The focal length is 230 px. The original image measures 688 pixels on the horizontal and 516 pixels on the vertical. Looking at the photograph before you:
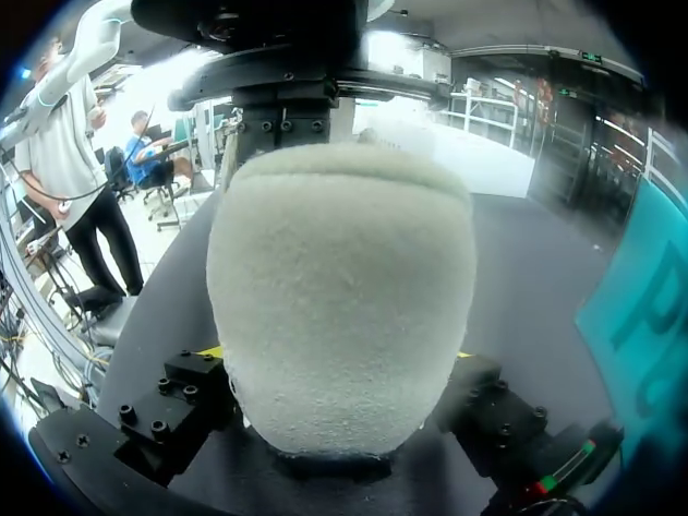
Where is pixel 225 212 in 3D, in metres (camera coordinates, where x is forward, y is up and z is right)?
(0.046, 0.010, -0.026)

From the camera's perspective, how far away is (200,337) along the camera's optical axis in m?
0.130

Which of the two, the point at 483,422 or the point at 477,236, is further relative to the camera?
the point at 477,236

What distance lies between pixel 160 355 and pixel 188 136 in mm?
2242

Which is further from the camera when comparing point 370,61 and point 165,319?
point 165,319

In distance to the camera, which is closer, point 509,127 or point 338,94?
point 338,94

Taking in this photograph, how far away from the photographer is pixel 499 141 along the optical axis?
2749 mm

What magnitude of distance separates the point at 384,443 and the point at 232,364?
0.182ft

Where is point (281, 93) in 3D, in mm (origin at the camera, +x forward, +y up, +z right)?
(77, 70, -26)

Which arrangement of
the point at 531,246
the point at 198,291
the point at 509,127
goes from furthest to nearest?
1. the point at 509,127
2. the point at 531,246
3. the point at 198,291

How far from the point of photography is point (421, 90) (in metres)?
0.080

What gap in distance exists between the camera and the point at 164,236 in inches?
65.48

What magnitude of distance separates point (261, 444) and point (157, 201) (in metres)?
3.611

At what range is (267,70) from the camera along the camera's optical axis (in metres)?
0.070

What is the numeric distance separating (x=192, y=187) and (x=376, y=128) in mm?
1737

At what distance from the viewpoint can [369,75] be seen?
0.255 ft

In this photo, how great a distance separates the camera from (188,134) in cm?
151.4

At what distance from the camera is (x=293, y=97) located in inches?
3.08

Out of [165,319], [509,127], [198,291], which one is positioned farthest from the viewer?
[509,127]

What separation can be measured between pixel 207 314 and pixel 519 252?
331 mm

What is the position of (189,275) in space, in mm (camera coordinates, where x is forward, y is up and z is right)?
(180, -16, -144)

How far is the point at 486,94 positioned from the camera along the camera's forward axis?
261.7 cm
